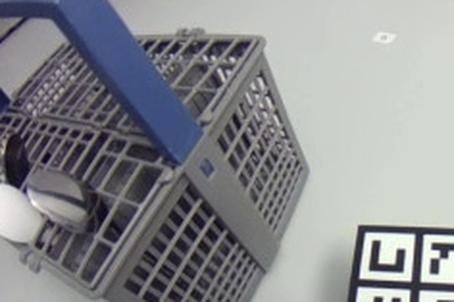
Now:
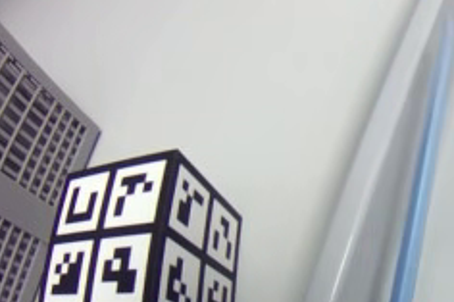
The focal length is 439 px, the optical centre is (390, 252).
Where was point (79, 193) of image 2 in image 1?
[381, 246]
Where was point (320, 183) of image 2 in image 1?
out of view
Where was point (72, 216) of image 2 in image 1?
[377, 265]
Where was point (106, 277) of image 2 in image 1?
out of view
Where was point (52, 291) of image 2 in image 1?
out of view
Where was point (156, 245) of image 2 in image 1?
out of view
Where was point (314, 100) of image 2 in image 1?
out of view
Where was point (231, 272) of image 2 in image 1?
out of view
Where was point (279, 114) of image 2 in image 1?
out of view
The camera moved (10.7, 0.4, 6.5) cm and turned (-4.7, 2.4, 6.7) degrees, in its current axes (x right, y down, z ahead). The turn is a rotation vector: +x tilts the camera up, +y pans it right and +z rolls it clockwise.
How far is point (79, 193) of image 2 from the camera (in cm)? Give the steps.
Match in image 1: (381, 246)
Lens distortion: too large to triangulate
Depth by eye ~ 13.8 cm
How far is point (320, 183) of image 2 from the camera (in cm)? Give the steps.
Match in image 1: out of view, so can't triangulate
Depth by eye ~ 19.4 cm
